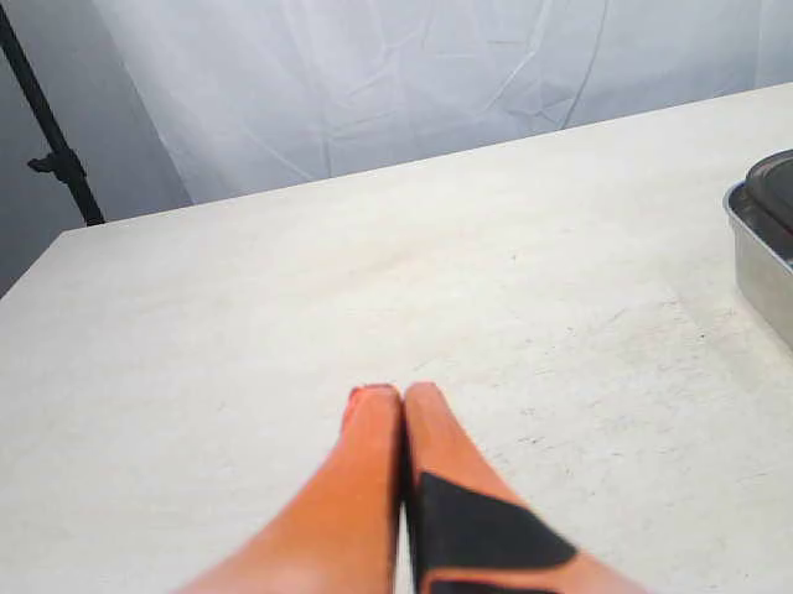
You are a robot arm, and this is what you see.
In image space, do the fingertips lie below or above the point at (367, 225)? below
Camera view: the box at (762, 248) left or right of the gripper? right
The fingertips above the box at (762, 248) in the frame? no
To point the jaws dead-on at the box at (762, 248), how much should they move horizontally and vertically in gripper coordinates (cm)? right by 20.0, down by 3.6
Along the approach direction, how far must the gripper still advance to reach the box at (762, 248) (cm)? 22.1
